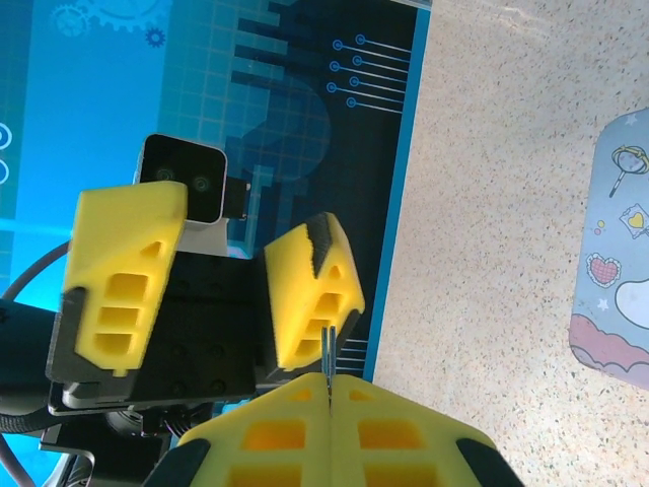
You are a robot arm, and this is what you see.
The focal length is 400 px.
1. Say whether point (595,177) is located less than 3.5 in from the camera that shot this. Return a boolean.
False
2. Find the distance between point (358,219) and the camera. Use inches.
Looks like 28.7 in.
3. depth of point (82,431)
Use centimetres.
Looks like 23.1 cm.
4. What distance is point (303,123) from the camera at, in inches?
Depth: 27.2 in.
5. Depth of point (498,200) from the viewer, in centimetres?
Roughly 40.7 cm.
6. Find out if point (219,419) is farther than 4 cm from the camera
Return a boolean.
True
